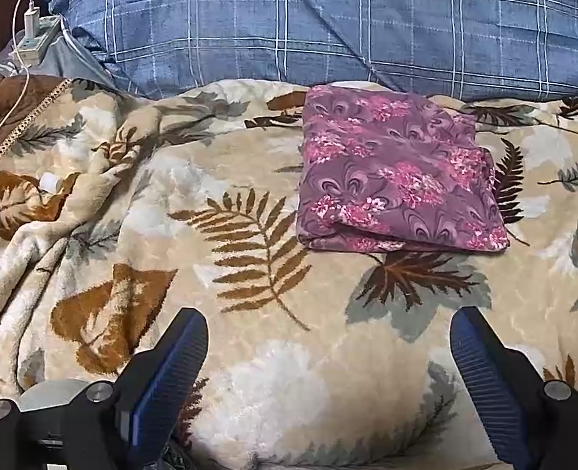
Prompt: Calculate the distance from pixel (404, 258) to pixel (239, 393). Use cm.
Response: 19.5 cm

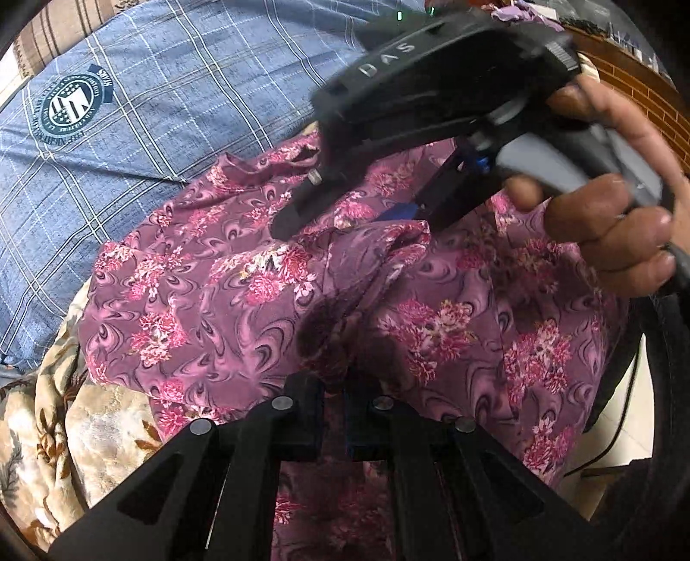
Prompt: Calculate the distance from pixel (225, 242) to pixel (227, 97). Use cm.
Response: 31.9 cm

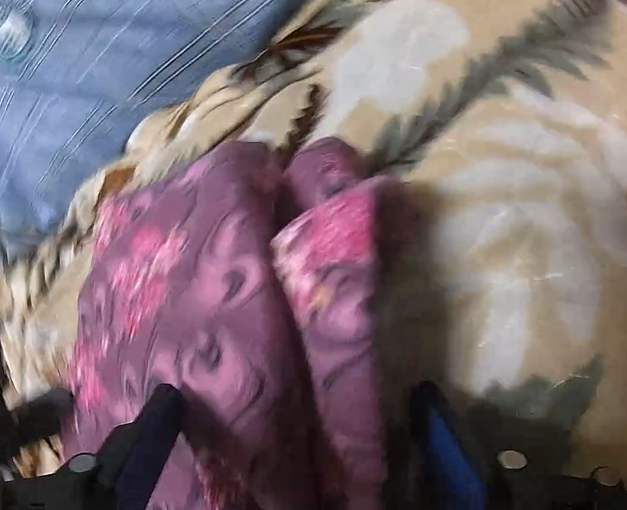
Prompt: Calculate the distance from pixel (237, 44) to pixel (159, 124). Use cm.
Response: 12.5 cm

